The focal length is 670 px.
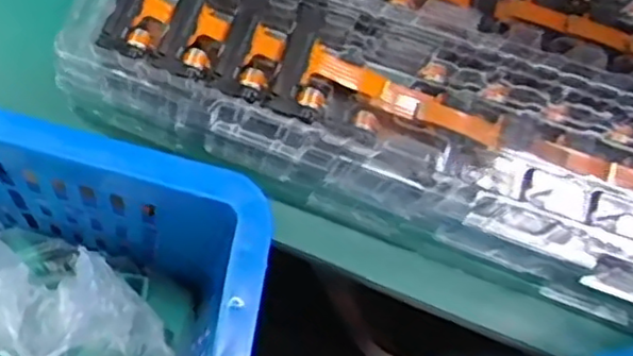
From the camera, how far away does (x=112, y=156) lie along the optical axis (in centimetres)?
37.1

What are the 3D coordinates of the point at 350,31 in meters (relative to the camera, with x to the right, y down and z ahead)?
(0.018, -0.085, 0.397)

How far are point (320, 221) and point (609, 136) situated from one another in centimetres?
16.2

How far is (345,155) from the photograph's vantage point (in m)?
0.38

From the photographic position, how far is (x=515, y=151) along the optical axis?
406mm

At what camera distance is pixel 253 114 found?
36.3 centimetres

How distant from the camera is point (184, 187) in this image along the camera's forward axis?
0.37 meters

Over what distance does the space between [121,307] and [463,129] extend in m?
0.26

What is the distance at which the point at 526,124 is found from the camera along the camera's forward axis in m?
0.41

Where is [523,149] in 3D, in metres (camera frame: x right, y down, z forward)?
(0.107, -0.019, 0.407)

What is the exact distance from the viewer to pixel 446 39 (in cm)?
40.2

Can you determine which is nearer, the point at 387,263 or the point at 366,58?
the point at 366,58

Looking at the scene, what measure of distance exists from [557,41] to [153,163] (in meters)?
0.24

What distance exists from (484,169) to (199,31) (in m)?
0.17

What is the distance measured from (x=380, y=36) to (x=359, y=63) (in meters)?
0.02

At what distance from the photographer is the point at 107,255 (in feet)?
1.82

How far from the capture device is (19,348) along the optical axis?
411 mm

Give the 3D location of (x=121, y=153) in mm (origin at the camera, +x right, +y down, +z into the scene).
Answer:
(-110, -13, 371)

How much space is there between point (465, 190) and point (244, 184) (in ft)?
0.38
